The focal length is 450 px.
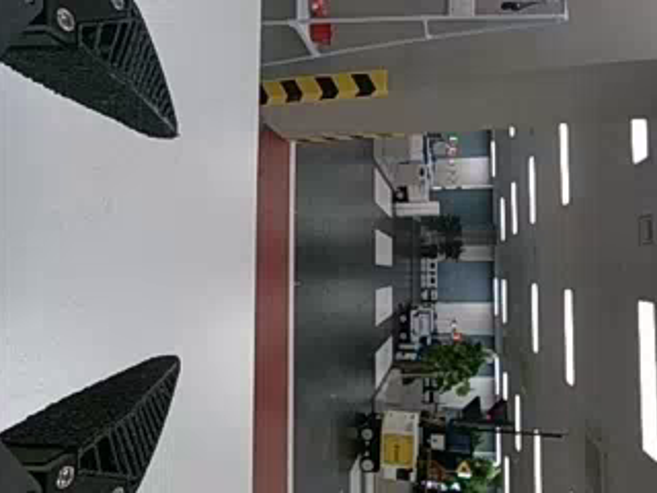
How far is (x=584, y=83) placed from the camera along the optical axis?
81.70 inches

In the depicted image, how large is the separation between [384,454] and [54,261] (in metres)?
5.537

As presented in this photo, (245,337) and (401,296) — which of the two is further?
(401,296)

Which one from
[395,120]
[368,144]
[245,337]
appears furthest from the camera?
[368,144]

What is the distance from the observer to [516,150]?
7993 mm

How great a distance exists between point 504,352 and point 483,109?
732.1 cm

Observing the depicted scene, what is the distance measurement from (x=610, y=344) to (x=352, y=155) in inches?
136.05

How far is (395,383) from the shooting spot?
829.7cm

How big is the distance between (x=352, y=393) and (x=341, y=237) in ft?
5.967

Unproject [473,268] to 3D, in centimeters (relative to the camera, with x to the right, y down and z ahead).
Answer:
(296.3, 44.0, 895.9)

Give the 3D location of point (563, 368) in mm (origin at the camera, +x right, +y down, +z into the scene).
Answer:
(3527, 1834, 6468)

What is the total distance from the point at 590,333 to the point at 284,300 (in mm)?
3942

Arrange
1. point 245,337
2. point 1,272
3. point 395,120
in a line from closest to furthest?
point 1,272
point 245,337
point 395,120

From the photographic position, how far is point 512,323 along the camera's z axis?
337.27 inches

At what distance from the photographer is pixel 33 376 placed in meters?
0.318

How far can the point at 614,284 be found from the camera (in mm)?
4223

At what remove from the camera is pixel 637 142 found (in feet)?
11.854

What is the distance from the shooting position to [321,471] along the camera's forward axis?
150.25 inches

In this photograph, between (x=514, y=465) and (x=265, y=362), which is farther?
(x=514, y=465)

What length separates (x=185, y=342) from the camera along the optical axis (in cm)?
49.0

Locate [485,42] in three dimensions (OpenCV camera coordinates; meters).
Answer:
(0.733, -0.954, 2.027)

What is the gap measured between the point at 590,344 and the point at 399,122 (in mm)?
4010

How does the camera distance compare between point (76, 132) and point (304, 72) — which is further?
point (304, 72)
